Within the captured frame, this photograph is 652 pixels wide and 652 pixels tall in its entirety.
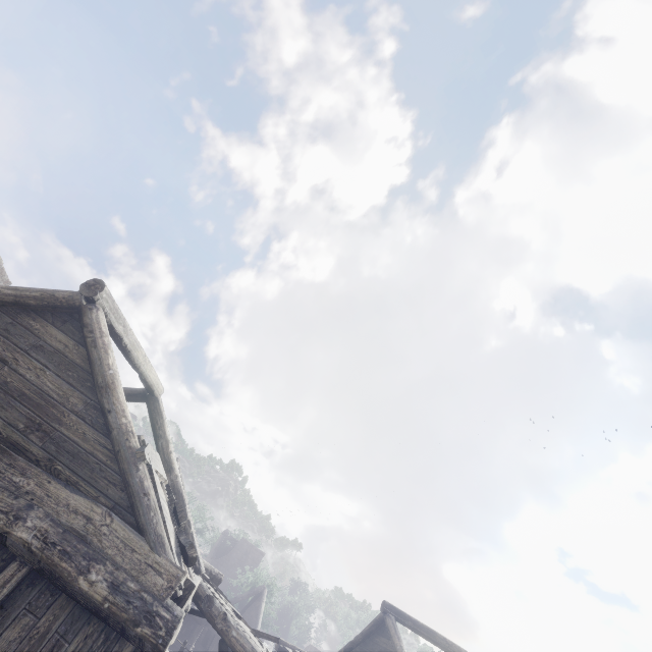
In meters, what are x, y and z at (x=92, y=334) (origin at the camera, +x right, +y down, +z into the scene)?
(-4.25, 0.16, 5.93)

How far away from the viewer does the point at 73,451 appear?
5098 mm

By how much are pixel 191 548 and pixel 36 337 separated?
457cm

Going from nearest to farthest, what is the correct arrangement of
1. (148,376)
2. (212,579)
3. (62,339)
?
(62,339) → (148,376) → (212,579)

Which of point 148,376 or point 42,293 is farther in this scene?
point 148,376

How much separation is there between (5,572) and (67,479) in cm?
115

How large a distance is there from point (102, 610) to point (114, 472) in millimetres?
1707

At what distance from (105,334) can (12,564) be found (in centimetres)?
346

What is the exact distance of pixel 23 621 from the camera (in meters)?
3.88

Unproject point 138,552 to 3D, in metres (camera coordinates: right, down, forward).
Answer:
(-2.66, 3.20, 4.61)

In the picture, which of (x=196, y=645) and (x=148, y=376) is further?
(x=196, y=645)

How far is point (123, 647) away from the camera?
13.2 feet

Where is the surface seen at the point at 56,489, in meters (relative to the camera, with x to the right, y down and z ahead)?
(-3.90, 2.36, 4.71)

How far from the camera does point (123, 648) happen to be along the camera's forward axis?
13.2 ft

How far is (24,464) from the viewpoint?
15.8 ft

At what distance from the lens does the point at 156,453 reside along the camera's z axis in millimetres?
6164

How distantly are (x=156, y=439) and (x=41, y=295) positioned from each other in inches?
207

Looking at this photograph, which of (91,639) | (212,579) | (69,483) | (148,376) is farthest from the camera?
(212,579)

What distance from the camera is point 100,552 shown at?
4449mm

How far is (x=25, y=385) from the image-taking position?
5.40 meters

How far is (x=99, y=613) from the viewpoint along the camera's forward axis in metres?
4.09

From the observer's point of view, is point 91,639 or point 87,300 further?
point 87,300

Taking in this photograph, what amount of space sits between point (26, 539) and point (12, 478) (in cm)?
95
